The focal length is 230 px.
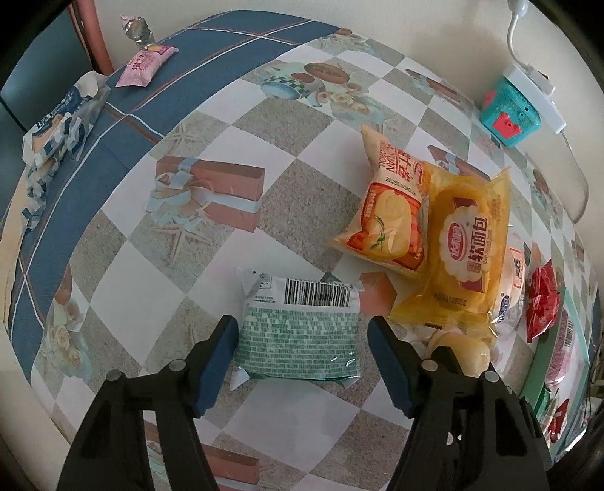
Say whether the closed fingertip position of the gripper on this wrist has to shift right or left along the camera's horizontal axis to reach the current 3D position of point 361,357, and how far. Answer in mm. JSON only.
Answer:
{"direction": "right", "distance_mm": 38}

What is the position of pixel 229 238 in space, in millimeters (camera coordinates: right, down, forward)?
(-46, -14, 144)

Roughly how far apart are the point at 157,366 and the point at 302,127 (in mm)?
210

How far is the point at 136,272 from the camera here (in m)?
0.131

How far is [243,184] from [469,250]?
150 millimetres

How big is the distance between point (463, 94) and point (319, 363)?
0.435m

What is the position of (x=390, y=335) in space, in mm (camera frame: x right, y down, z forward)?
(38, 32, 89)

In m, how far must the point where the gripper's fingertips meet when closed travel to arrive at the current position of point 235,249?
0.059

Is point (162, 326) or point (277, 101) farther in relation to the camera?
point (277, 101)

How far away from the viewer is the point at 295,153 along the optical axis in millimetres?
164

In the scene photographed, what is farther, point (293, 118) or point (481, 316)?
point (293, 118)

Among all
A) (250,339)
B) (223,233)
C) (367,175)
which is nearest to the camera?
(250,339)

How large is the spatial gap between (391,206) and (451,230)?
1.49 inches

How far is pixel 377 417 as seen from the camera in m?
0.125

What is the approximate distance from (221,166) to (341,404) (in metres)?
0.185

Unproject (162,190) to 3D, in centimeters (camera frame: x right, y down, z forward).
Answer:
(-10.5, -5.2, 14.7)

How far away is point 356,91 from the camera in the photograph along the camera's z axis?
0.636 ft

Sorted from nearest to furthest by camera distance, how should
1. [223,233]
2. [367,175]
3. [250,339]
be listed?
[250,339], [223,233], [367,175]

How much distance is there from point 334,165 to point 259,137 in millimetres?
64

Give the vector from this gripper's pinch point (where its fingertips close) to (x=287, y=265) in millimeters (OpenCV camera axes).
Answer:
(-8, -31, 13)

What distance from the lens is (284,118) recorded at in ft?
0.568

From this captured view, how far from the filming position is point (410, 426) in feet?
0.406

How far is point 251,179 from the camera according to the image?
0.156 meters

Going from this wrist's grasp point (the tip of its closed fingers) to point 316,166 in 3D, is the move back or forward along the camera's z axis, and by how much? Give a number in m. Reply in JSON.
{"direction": "forward", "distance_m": 0.033}

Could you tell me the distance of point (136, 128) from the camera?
6.27 inches

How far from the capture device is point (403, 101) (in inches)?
7.89

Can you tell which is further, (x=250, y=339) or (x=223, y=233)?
(x=223, y=233)
